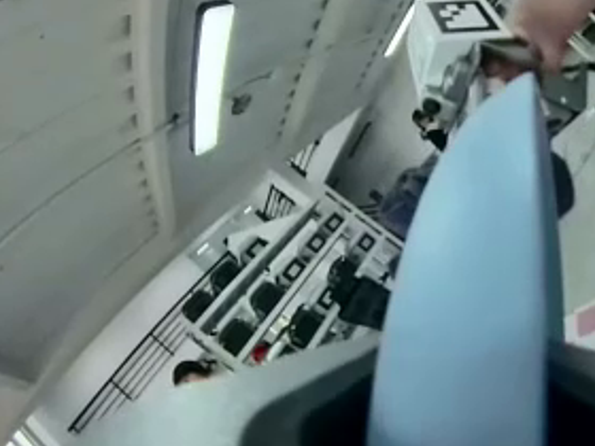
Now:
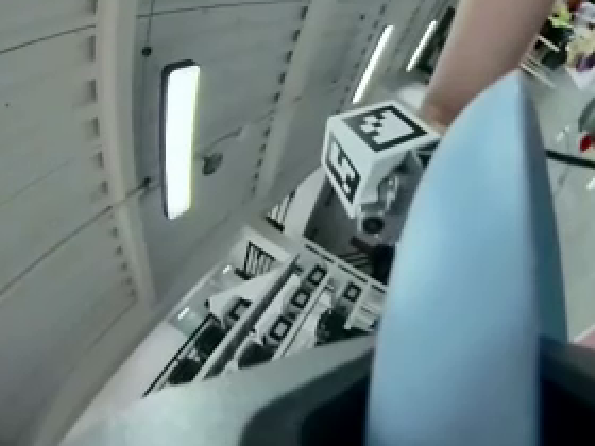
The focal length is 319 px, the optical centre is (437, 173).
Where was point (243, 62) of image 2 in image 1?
[278, 6]
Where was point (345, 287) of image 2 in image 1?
[360, 237]
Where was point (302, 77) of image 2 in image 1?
[336, 26]
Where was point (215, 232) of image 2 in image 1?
[239, 172]
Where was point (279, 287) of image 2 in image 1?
[296, 230]
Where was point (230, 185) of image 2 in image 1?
[257, 128]
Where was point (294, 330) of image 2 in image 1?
[306, 272]
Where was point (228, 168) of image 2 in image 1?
[256, 110]
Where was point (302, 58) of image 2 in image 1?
[338, 6]
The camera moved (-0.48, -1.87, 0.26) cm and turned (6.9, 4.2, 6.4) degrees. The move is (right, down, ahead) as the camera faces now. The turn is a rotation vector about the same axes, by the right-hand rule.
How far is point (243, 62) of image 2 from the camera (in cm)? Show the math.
Same point in image 1: (278, 6)
Lens distortion: too large to triangulate
Depth by eye ≈ 244.6 cm
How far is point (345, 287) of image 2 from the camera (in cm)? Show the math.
Same point in image 1: (360, 237)
Lens distortion: too large to triangulate
Depth by eye ≈ 331.9 cm
